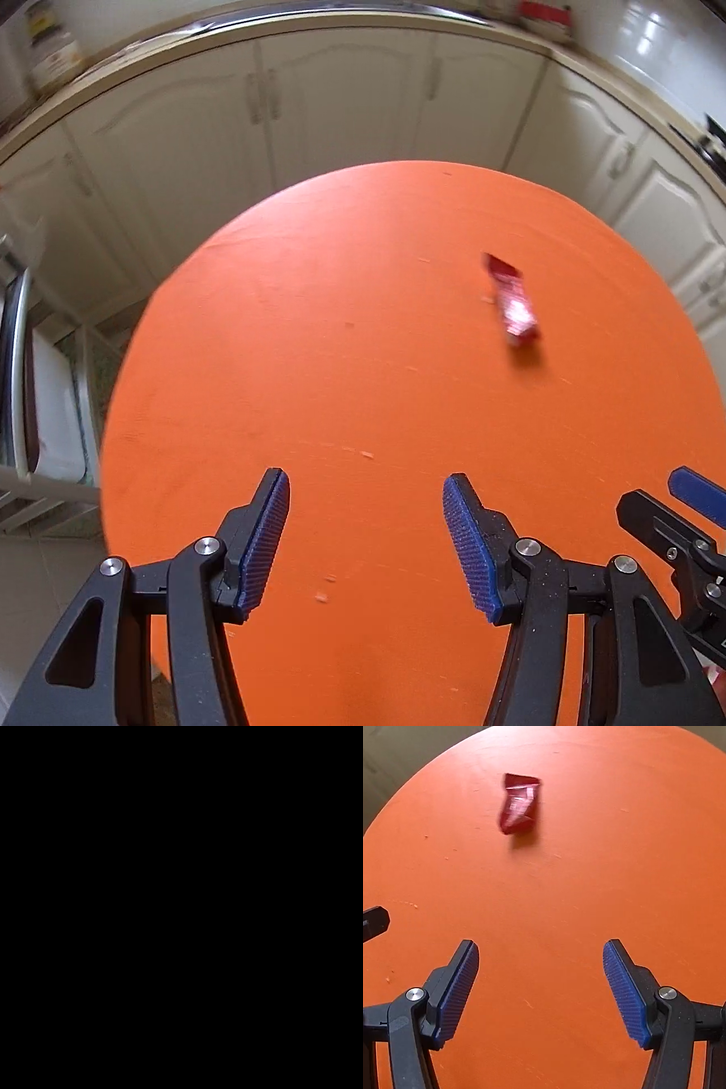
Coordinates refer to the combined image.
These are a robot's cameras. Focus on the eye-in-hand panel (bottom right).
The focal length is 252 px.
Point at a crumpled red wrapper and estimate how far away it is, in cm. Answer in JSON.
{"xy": [519, 805], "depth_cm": 22.2}
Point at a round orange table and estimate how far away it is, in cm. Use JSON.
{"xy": [666, 855], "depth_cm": 18.0}
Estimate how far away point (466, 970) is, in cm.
9.7
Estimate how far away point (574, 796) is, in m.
0.225
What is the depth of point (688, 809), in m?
0.189
